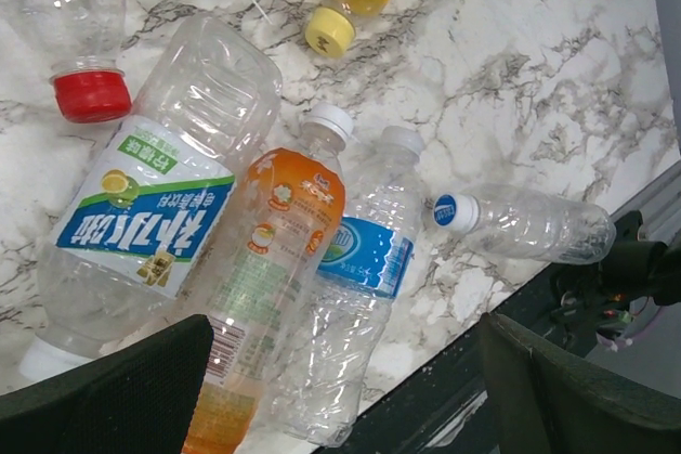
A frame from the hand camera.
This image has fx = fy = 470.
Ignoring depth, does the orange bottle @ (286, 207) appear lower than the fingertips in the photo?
No.
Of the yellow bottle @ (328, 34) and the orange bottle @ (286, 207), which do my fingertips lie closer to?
The orange bottle.
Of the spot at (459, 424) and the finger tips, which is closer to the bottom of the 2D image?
The spot at (459, 424).
